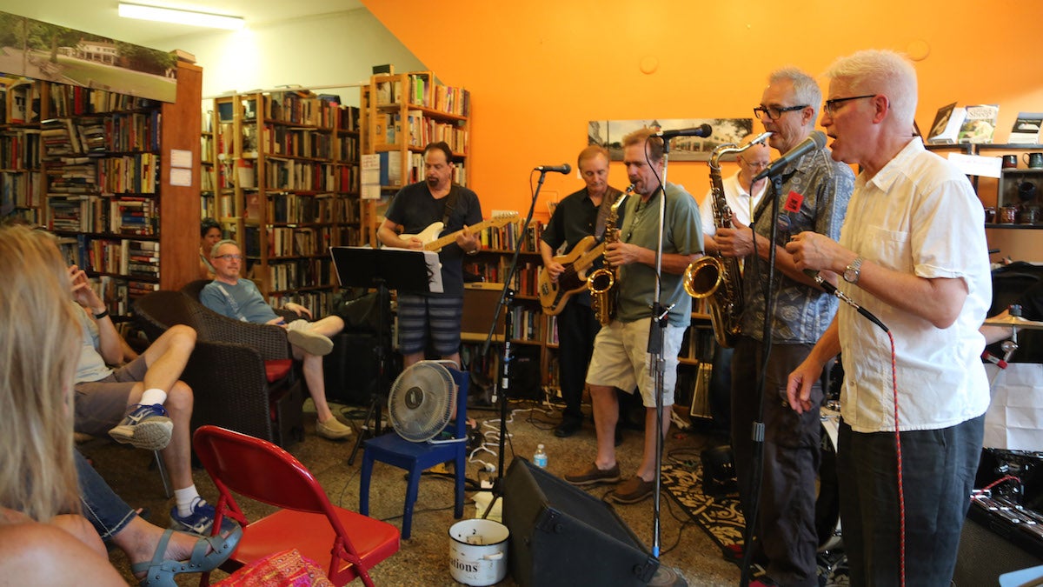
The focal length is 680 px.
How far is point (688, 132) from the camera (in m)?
2.341
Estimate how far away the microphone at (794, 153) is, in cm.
166.1
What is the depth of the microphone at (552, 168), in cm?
304.3
